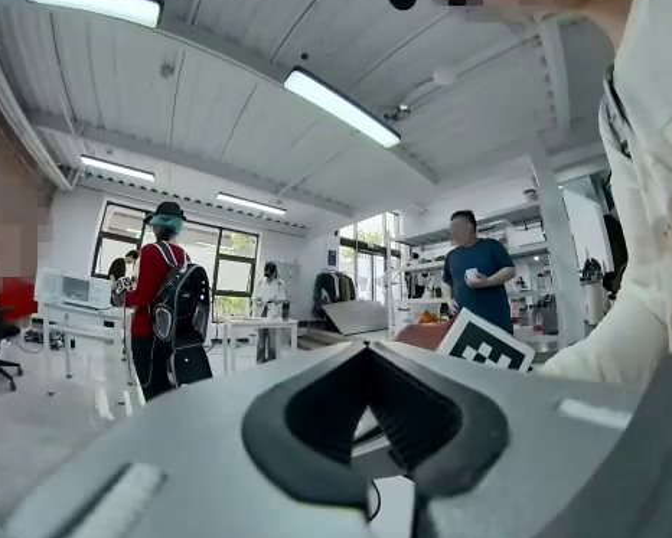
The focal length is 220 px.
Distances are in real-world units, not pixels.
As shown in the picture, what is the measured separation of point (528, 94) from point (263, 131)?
297.9cm

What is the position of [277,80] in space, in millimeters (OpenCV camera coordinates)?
(-523, -1497, 1349)

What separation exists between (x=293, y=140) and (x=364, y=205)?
214.3 centimetres

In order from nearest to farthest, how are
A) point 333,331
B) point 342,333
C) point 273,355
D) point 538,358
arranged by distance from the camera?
1. point 538,358
2. point 273,355
3. point 342,333
4. point 333,331

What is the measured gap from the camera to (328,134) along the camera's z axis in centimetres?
226.4

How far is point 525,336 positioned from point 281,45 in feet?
10.752

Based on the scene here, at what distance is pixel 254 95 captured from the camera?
5.553ft

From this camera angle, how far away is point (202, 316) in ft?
4.051

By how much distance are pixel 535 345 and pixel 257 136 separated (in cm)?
416.4

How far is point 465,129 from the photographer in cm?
190.8

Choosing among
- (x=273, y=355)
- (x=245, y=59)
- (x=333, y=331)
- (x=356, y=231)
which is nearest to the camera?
(x=245, y=59)

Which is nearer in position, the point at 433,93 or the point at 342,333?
the point at 433,93

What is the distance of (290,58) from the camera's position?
1296 millimetres

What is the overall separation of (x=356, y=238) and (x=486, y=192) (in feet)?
14.415

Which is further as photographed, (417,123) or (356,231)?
(356,231)

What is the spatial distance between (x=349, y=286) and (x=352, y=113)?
5.039 metres

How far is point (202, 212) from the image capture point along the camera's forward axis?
435.1 centimetres

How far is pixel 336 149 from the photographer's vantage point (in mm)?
2541

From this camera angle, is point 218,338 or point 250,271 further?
point 250,271

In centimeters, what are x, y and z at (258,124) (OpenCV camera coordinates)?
(-93.0, -161.0, 210.7)

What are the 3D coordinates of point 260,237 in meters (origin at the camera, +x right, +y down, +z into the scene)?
(-1.873, -0.748, 5.230)

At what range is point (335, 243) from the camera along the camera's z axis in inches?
252.56

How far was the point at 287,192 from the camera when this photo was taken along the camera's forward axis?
360.1 cm
